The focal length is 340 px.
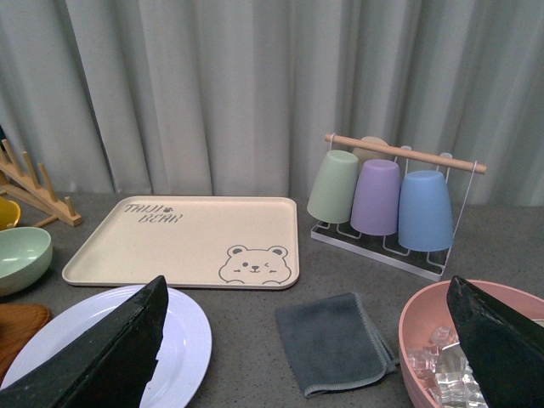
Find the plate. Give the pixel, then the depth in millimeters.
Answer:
(184, 339), 415 millimeters

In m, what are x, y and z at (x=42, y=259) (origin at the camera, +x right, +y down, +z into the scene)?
(-0.358, 0.080, 0.522)

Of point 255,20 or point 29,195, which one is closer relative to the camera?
point 255,20

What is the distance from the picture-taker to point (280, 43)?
61.9cm

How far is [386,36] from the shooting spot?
619 millimetres

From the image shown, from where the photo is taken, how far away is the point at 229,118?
69.0 centimetres

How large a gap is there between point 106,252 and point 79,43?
37.7cm

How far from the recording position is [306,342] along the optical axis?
0.427m

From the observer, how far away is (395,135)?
28.87 inches

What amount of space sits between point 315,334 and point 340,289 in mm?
106

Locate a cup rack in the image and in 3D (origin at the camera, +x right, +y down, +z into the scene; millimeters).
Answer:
(410, 154), at (218, -85, 530)

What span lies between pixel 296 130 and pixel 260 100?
10.8cm

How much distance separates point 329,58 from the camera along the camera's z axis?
24.73 inches

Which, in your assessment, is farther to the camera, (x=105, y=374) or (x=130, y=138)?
(x=130, y=138)

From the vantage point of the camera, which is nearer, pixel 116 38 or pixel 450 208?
pixel 450 208

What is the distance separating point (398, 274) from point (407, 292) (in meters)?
0.041

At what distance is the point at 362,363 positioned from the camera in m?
0.401

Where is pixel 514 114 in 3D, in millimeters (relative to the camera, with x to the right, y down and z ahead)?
(476, -184, 658)

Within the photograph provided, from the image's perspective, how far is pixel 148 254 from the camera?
601 millimetres
